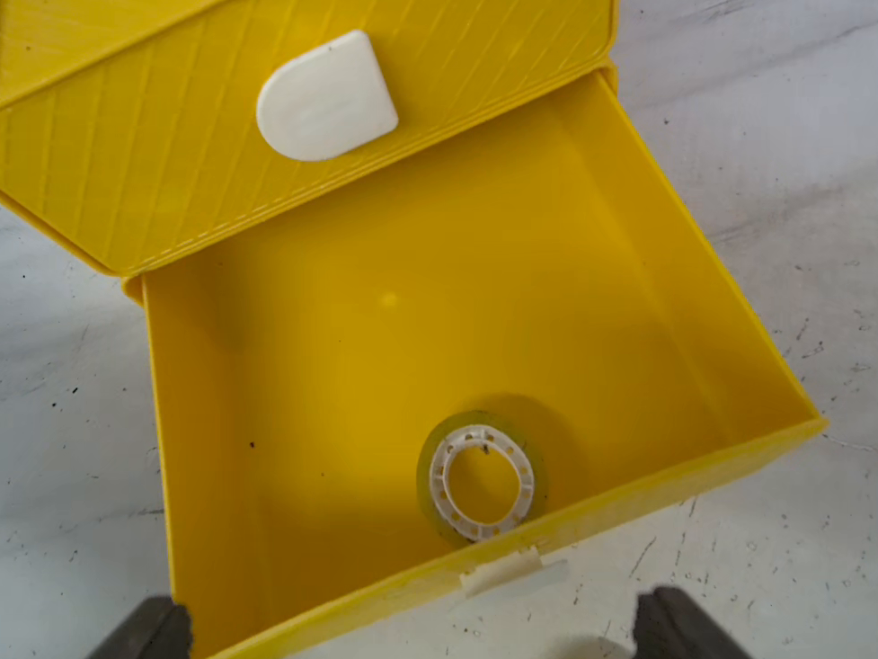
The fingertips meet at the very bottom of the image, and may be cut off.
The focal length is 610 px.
1. Lateral offset, tool tip to the drawer located at 327,400? Report lengths in centimetres. Format: JSON Count left as positive.
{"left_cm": 3.4}
2. Tell me the distance from the camera to the drawer located at 327,400. Report lengths in centimetres. Format: JSON
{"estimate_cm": 25.0}
